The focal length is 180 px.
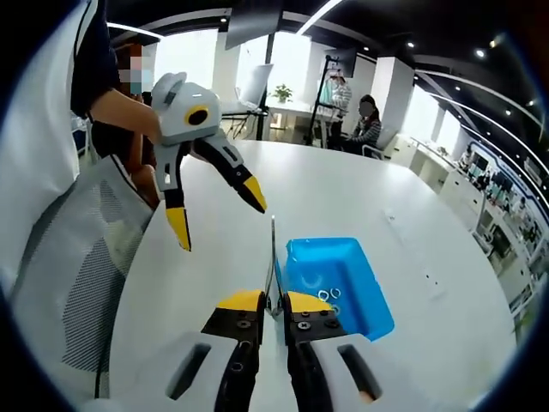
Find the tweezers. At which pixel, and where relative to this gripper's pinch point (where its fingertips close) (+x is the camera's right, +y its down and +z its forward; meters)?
[272, 249], offset (-0.010, 0.006, 0.183)

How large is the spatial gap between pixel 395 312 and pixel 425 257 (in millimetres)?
209

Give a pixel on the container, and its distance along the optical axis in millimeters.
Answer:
[343,266], 291 millimeters

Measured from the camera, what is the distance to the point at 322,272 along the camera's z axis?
0.280 metres

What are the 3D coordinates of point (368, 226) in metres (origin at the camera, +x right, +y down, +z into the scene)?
(0.222, 0.039, 0.394)

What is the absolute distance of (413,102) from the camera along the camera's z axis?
2804 mm

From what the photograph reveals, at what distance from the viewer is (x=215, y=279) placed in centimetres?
24.6

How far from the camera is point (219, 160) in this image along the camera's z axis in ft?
0.746

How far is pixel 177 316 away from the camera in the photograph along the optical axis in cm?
18.7

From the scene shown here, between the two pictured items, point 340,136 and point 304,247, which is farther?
point 340,136

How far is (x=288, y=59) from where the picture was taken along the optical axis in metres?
2.823

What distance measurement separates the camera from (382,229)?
391mm

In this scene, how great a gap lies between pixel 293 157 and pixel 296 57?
370.7 centimetres

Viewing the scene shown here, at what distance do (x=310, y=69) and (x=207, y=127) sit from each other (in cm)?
409.9

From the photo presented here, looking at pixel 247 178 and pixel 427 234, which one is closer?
pixel 247 178

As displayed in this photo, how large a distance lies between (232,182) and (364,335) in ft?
0.940

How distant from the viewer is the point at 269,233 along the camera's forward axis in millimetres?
337

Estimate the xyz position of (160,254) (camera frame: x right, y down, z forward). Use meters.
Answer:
(-0.194, 0.075, 0.256)

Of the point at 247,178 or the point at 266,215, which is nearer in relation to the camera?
the point at 247,178
